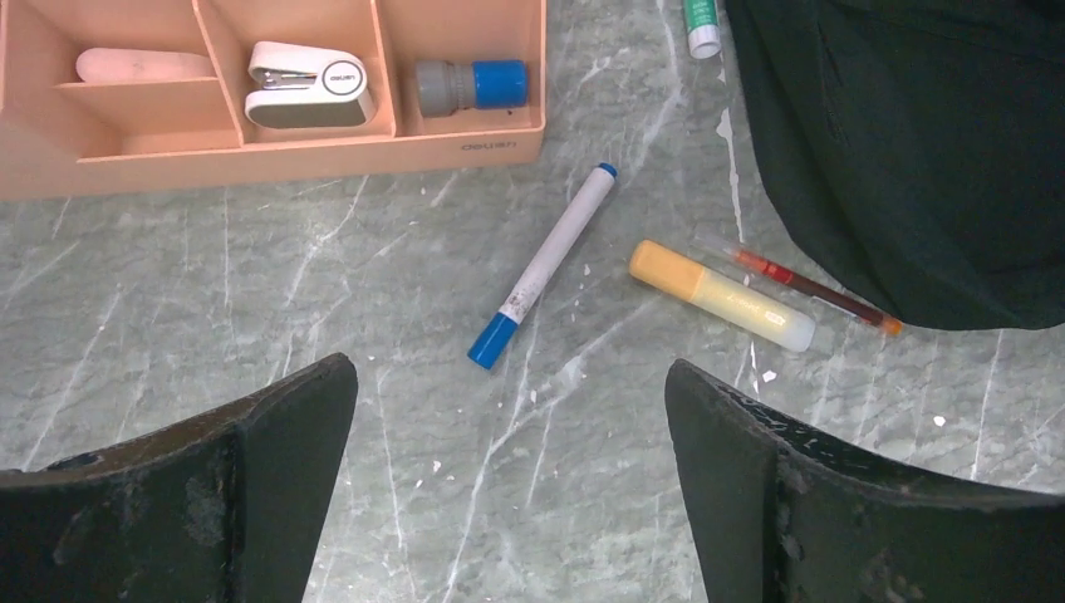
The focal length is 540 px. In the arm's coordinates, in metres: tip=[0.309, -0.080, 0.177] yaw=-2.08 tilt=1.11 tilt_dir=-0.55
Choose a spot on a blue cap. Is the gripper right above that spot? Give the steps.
Blue cap: at (497, 333)
Where the gripper would land: (494, 397)
Offset right in the image ≈ 0.000 m
Offset up in the image ≈ 0.034 m
Image right, in the arm's axes = (cos(yaw), sin(yaw)) = (cos(-2.08), sin(-2.08)) = (-0.487, -0.873)
Image up, in the arm's axes = (-sin(yaw), cos(yaw)) = (0.873, -0.487)
Move = offset right × image right + offset up × image up = 0.000 × (-0.487, -0.873) + 0.034 × (0.873, -0.487) = (0.030, -0.017) m
New position = tip + move = (0.309, -0.080) + (0.030, -0.017) = (0.339, -0.097) m
Length of the move = √(0.030² + (-0.017)²) = 0.034 m
Lined up (within 0.02 m)? 0.034 ≥ 0.02, so no
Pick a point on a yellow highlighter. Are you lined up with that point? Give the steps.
Yellow highlighter: at (659, 266)
Where the gripper would land: (494, 397)
Offset right in the image ≈ 0.094 m
Offset up in the image ≈ 0.075 m
Image right, in the arm's axes = (cos(yaw), sin(yaw)) = (cos(-2.08), sin(-2.08)) = (-0.487, -0.873)
Image up, in the arm's axes = (-sin(yaw), cos(yaw)) = (0.873, -0.487)
Move = offset right × image right + offset up × image up = 0.094 × (-0.487, -0.873) + 0.075 × (0.873, -0.487) = (0.020, -0.119) m
New position = tip + move = (0.309, -0.080) + (0.020, -0.119) = (0.329, -0.199) m
Length of the move = √(0.020² + (-0.119)²) = 0.121 m
Lined up (within 0.02 m)? 0.121 ≥ 0.02, so no
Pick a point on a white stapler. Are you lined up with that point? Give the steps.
White stapler: at (312, 94)
Where the gripper would land: (494, 397)
Offset right in the image ≈ -0.100 m
Offset up in the image ≈ 0.151 m
Image right, in the arm's axes = (cos(yaw), sin(yaw)) = (cos(-2.08), sin(-2.08)) = (-0.487, -0.873)
Image up, in the arm's axes = (-sin(yaw), cos(yaw)) = (0.873, -0.487)
Move = offset right × image right + offset up × image up = -0.100 × (-0.487, -0.873) + 0.151 × (0.873, -0.487) = (0.181, 0.014) m
New position = tip + move = (0.309, -0.080) + (0.181, 0.014) = (0.490, -0.066) m
Length of the move = √(0.181² + 0.014²) = 0.182 m
Lined up (within 0.02 m)? 0.182 ≥ 0.02, so no
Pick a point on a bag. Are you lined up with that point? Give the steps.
Bag: at (903, 91)
Where the gripper would land: (494, 397)
Offset right in the image ≈ 0.250 m
Offset up in the image ≈ 0.190 m
Image right, in the arm's axes = (cos(yaw), sin(yaw)) = (cos(-2.08), sin(-2.08)) = (-0.487, -0.873)
Image up, in the arm's axes = (-sin(yaw), cos(yaw)) = (0.873, -0.487)
Move = offset right × image right + offset up × image up = 0.250 × (-0.487, -0.873) + 0.190 × (0.873, -0.487) = (0.044, -0.311) m
New position = tip + move = (0.309, -0.080) + (0.044, -0.311) = (0.353, -0.391) m
Length of the move = √(0.044² + (-0.311)²) = 0.314 m
Lined up (within 0.02 m)? 0.314 ≥ 0.02, so no
